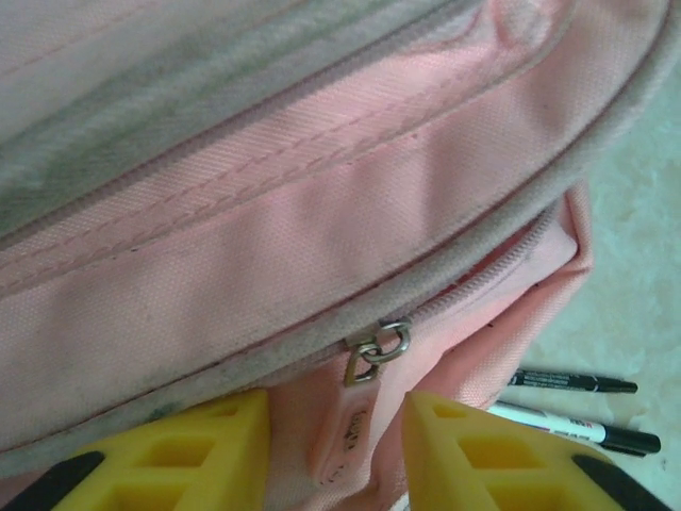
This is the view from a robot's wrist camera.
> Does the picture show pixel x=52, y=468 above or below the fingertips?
below
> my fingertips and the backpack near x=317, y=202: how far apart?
48 mm
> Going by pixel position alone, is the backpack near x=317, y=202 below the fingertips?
no
